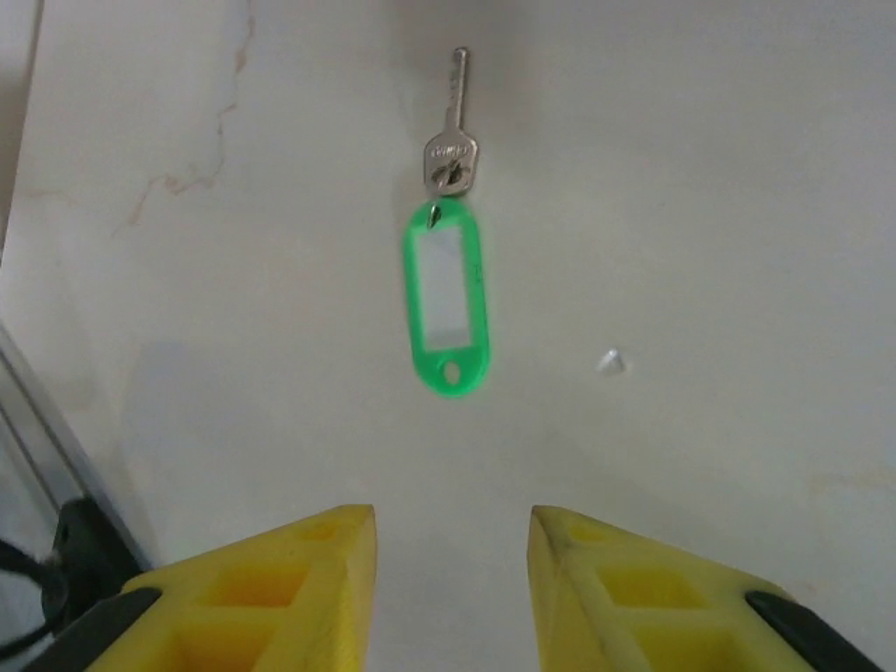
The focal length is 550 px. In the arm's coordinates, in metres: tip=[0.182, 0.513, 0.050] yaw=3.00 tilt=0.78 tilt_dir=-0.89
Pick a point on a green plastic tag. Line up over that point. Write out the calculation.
Green plastic tag: at (448, 301)
Where the gripper would land: (543, 492)
Error right in the image ~ -0.024 m
Error up in the image ~ 0.044 m
Image right, in the arm's axes = (cos(yaw), sin(yaw)) = (cos(3.00), sin(3.00)) = (-0.990, 0.141)
Image up, in the arm's axes = (-sin(yaw), cos(yaw)) = (-0.141, -0.990)
Move = error right * image right + error up * image up = -0.024 * (-0.990, 0.141) + 0.044 * (-0.141, -0.990) = (0.018, -0.047) m
Target = tip + move = (0.182, 0.513) + (0.018, -0.047) = (0.200, 0.466) m
Length of the move = sqrt(0.018**2 + (-0.047)**2) = 0.050 m
Lined up already (within 0.02 m)? 0.050 >= 0.02, so no
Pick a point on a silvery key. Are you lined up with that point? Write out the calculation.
Silvery key: at (452, 147)
Where the gripper would land: (543, 492)
Error right in the image ~ -0.024 m
Error up in the image ~ 0.081 m
Image right, in the arm's axes = (cos(yaw), sin(yaw)) = (cos(3.00), sin(3.00)) = (-0.990, 0.141)
Image up, in the arm's axes = (-sin(yaw), cos(yaw)) = (-0.141, -0.990)
Move = error right * image right + error up * image up = -0.024 * (-0.990, 0.141) + 0.081 * (-0.141, -0.990) = (0.012, -0.084) m
Target = tip + move = (0.182, 0.513) + (0.012, -0.084) = (0.194, 0.429) m
Length of the move = sqrt(0.012**2 + (-0.084)**2) = 0.085 m
Lined up (within 0.02 m)? 0.085 >= 0.02, so no
